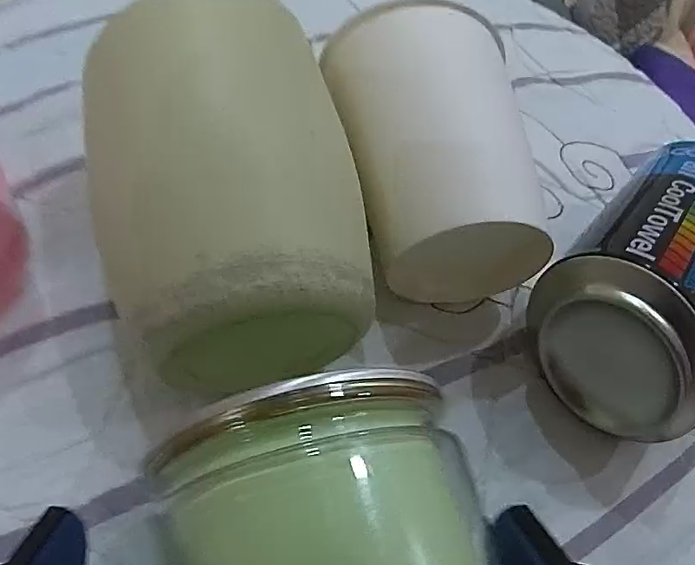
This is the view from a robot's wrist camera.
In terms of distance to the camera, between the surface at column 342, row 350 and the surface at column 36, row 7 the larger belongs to the surface at column 36, row 7.
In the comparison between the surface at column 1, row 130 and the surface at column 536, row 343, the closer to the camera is the surface at column 536, row 343.
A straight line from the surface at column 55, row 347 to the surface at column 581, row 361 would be 15.4 centimeters long.
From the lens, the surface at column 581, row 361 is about 14.3 centimeters away.
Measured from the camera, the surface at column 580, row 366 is 14.4 centimeters away.
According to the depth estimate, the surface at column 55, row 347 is 14.1 centimeters from the camera.
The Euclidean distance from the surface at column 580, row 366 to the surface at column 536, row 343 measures 1.6 centimeters.
